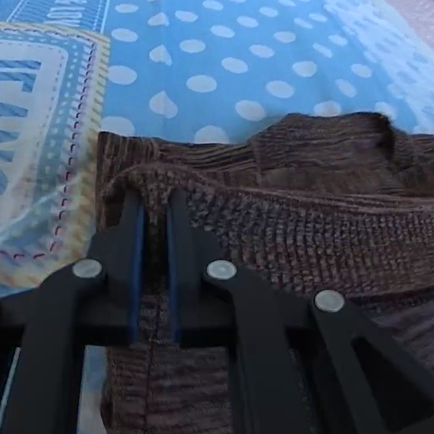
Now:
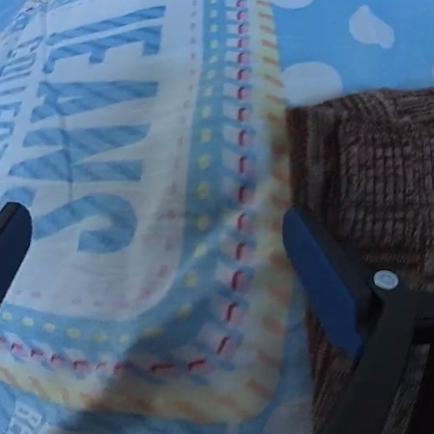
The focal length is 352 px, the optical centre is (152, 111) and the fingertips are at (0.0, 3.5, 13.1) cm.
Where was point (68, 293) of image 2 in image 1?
out of view
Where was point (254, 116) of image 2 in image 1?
[81, 138]
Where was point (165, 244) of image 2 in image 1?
[24, 194]
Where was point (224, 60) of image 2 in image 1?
[70, 105]
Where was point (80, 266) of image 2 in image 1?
out of view
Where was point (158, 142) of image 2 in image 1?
[24, 142]
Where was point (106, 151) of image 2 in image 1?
out of view
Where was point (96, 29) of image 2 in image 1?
out of view
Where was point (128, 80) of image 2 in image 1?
[9, 104]
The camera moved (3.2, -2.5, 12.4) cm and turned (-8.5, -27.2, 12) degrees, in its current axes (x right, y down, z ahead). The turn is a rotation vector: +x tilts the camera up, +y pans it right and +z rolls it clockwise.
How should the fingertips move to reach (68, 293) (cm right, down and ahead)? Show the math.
In image 1: out of view, so can't triangulate
Estimated depth ≈ 13.8 cm
Right of the camera ≈ -3.7 cm
Down from the camera ≈ 8.1 cm
Offset = (right, down, depth) - fingertips = (-3.7, 8.1, 13.8) - (0.0, 3.5, 13.1) = (-3.7, 4.6, 0.7) cm
Would closing now pinch that exact spot? no
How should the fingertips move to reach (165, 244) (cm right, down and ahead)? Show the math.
In image 1: (24, 194)
Lens distortion: large, but it mostly cancels out here
With the camera's turn undone = (24, 194) rotated by (8.5, 27.2, -12) degrees = (210, 143)
Disparity in y = 143 - 244 = -101 px
Pixels from centre = 143 - 111 = 32 px
Depth = (focal length * move down - pixels from centre * move ahead) / disparity = (352 * (-2.5) - 32 * 12.4) / (-101) = (-880 - 396.8) / (-101) = -1276.8 / (-101) = 12.6 cm
Right of the camera ≈ 0.5 cm
Down from the camera ≈ 5.0 cm
Offset = (right, down, depth) - fingertips = (0.5, 5.0, 12.6) - (0.0, 3.5, 13.1) = (0.5, 1.5, -0.5) cm
Would closing now pinch that exact spot? maybe
